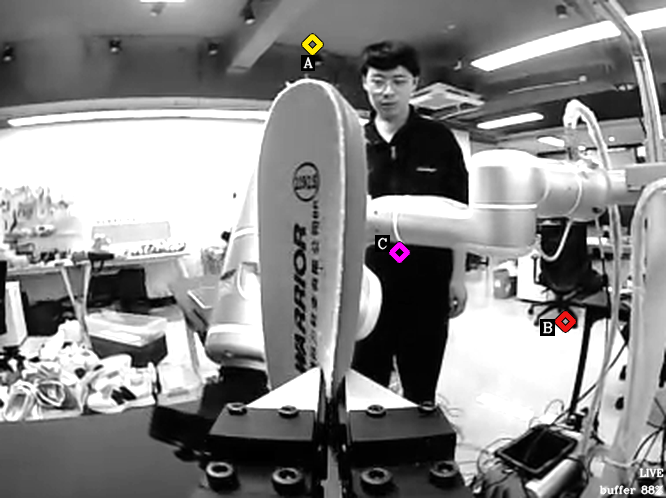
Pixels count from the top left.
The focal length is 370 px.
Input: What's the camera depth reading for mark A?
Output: 14.9 feet
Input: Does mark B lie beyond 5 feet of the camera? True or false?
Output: True
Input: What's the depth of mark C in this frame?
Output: 3.9 feet
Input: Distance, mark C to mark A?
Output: 14.4 feet
